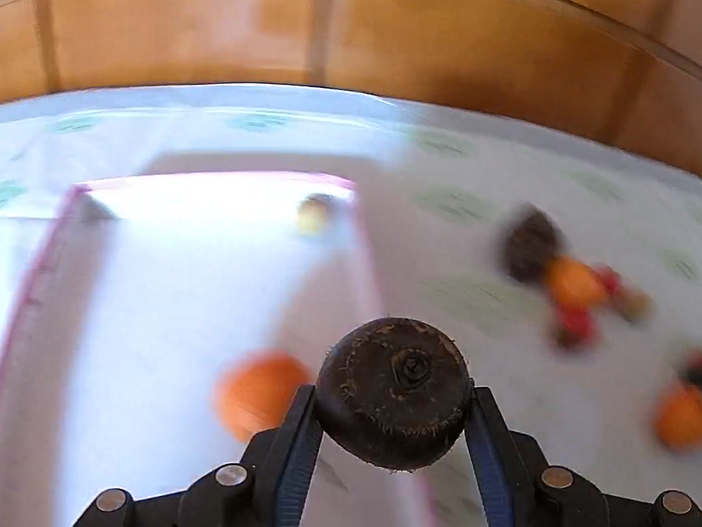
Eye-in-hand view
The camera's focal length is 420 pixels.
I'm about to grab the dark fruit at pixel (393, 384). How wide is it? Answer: 0.041 m.
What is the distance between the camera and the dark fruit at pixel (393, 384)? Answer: 0.106 m.
